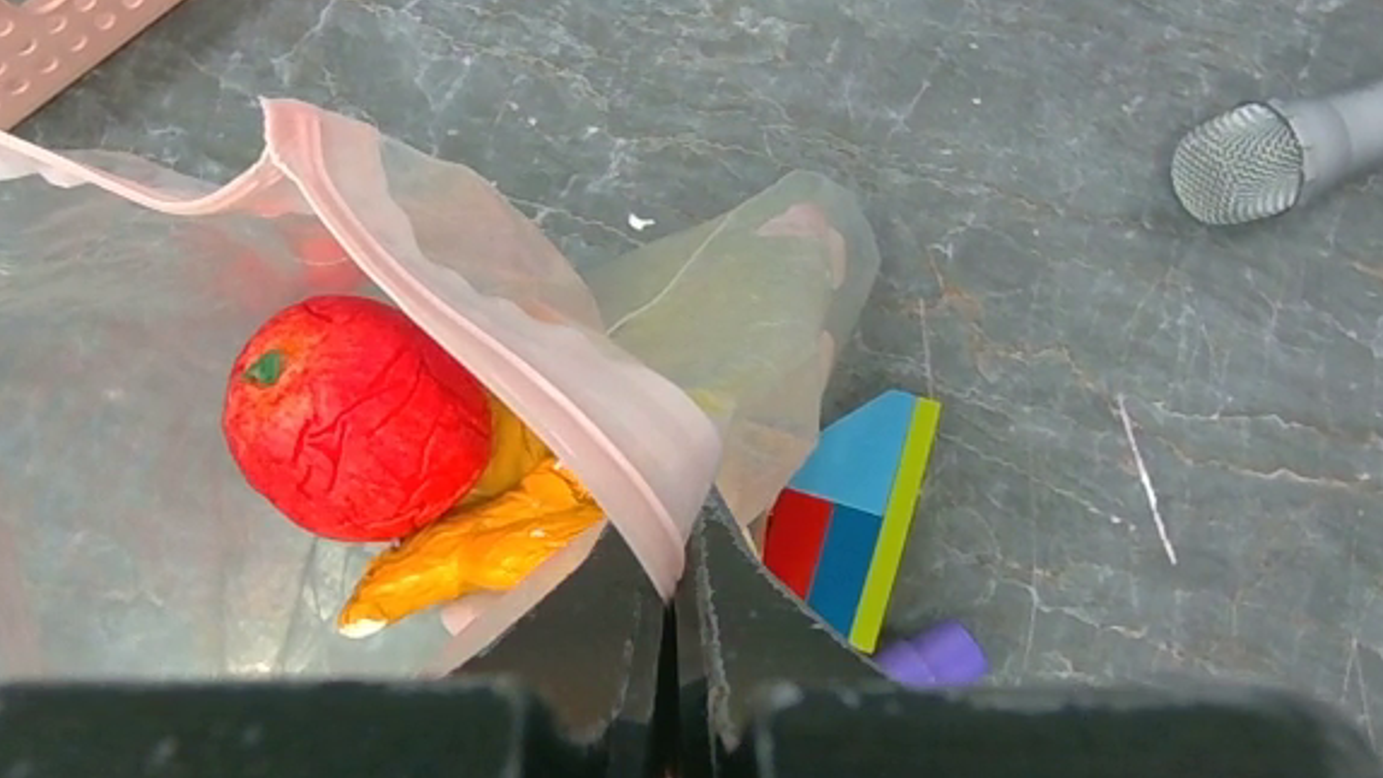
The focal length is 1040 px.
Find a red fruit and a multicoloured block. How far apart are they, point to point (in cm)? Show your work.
Red fruit: pixel (360, 410), depth ≈ 25.9 cm
Multicoloured block: pixel (842, 511), depth ≈ 38.1 cm
Gap in the image plane ≈ 14.4 cm
Depth gap = 38.1 - 25.9 = 12.2 cm
Distance = sqrt(gap in the image plane^2 + depth gap^2) = sqrt(14.4^2 + 12.2^2) = 18.9 cm
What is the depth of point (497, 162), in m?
0.443
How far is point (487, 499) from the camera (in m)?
0.294
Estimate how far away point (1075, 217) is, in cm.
43.7
